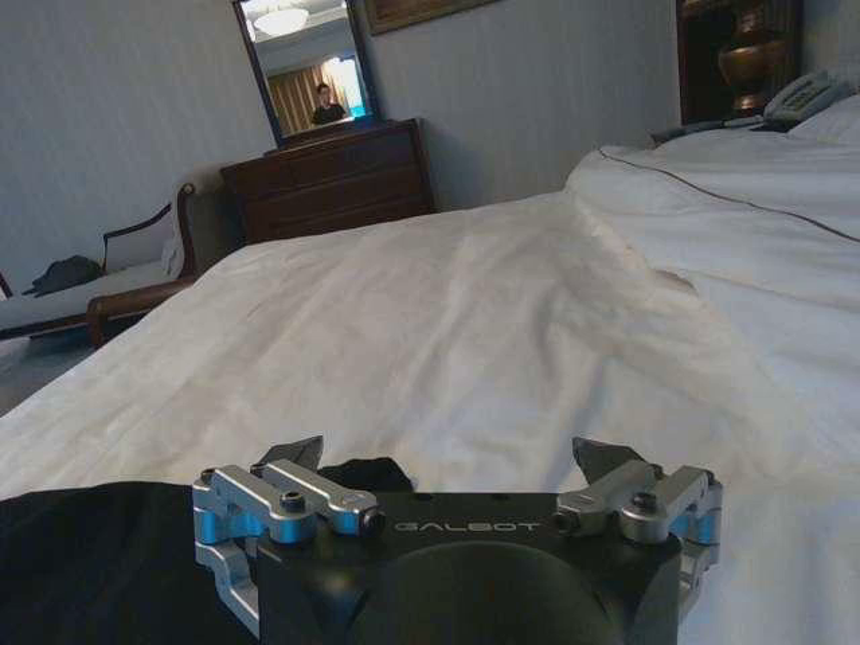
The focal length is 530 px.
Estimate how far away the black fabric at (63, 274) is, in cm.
338.6
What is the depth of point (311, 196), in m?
3.035
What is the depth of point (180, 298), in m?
1.280
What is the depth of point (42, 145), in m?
3.498
